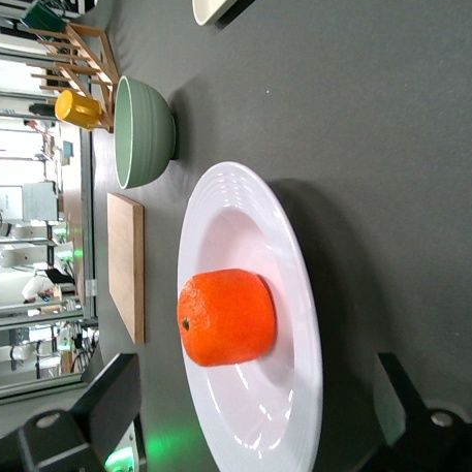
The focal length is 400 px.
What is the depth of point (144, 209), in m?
0.65
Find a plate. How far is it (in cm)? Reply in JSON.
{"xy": [257, 407], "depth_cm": 27.5}
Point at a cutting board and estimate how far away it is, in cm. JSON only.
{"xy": [124, 213], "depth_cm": 73.4}
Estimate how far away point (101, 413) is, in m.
0.12
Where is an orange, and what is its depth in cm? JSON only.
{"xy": [225, 312], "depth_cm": 24.9}
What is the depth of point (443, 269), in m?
0.16
